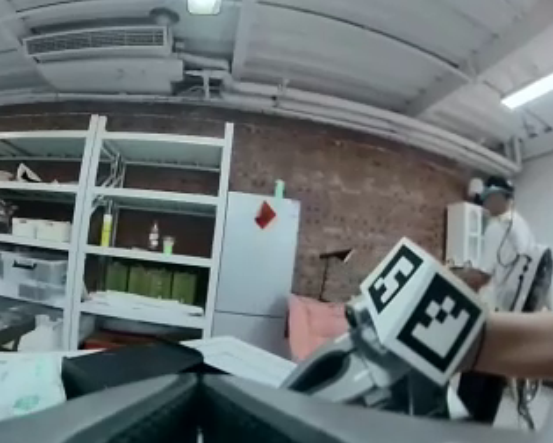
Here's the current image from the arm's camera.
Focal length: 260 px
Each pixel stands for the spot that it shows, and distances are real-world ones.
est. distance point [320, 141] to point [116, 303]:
2.48 meters
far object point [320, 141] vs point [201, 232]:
Point [320, 141]
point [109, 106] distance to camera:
2.29 meters
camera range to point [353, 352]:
0.23 meters
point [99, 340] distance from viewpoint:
1.69 meters
